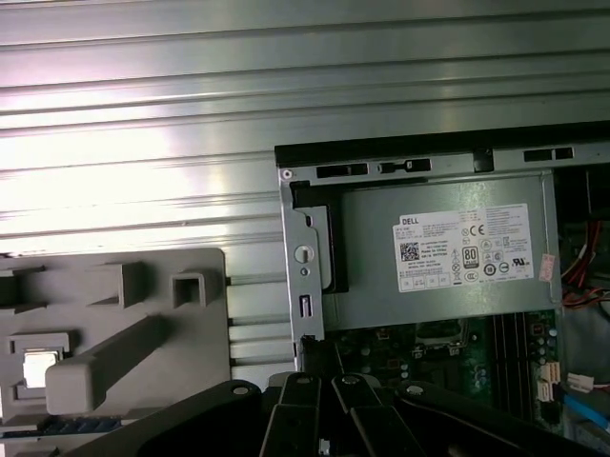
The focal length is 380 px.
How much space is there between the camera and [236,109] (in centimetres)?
36.3

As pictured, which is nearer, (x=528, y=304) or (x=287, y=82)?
(x=528, y=304)

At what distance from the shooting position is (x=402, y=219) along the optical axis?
0.687 ft

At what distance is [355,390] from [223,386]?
3.8 centimetres

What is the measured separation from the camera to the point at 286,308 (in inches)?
14.42

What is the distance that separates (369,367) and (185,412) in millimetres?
287

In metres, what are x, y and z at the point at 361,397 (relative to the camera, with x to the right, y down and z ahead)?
(0.017, 0.046, 0.106)

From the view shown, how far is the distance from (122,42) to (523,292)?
40.0 centimetres

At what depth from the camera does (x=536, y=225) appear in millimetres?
211

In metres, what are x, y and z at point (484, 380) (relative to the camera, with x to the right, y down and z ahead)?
(0.170, 0.135, 0.350)

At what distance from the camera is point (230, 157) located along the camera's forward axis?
0.364 m

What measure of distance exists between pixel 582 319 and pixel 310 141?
12.78 inches

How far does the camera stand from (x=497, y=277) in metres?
0.212

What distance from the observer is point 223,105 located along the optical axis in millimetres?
363

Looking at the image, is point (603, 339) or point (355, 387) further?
point (603, 339)

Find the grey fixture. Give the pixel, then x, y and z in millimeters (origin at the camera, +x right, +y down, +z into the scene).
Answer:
(192, 362), at (-107, 122, 361)

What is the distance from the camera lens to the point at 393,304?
0.211 metres
